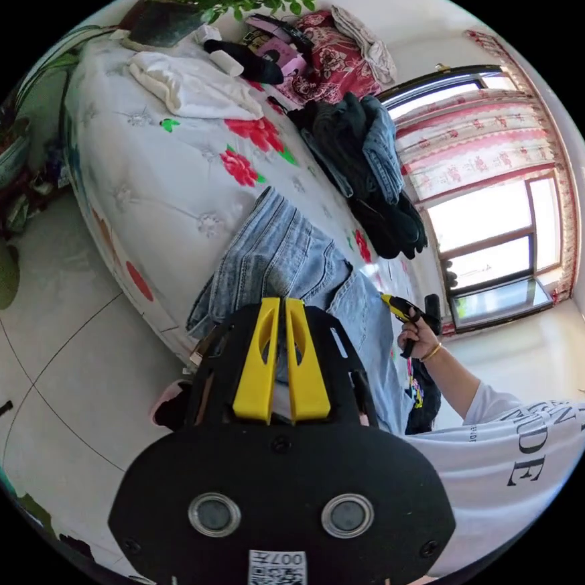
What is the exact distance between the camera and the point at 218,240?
266 millimetres

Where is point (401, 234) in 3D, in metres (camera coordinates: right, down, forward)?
(0.615, -0.331, 0.936)

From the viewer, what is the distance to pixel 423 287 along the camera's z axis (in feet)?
9.13

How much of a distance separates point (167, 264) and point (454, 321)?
3.79 m

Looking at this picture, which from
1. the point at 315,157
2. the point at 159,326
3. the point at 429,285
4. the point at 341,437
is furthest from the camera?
the point at 429,285

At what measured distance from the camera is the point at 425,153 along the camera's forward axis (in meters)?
1.58

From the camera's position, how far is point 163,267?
9.37 inches

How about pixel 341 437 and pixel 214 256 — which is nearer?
pixel 341 437

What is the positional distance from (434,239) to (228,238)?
123.85 inches

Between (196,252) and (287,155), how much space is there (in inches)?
20.08

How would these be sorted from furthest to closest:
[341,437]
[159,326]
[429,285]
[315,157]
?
[429,285] > [315,157] > [159,326] > [341,437]

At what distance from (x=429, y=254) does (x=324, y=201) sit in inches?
106.41

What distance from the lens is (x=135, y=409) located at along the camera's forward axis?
0.68 m

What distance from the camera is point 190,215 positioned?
24.1 centimetres

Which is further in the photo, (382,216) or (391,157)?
(382,216)

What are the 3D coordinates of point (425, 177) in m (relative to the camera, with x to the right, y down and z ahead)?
(1.699, -1.473, 1.783)

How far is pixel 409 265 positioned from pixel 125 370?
3.49m

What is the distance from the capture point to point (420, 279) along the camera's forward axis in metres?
2.73

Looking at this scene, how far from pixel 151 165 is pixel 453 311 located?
12.983 ft

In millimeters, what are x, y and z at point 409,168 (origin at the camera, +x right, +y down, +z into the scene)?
(1479, -1557, 1792)

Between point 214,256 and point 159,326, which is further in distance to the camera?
point 159,326

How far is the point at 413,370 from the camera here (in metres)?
1.33

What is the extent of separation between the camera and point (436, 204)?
6.294 ft
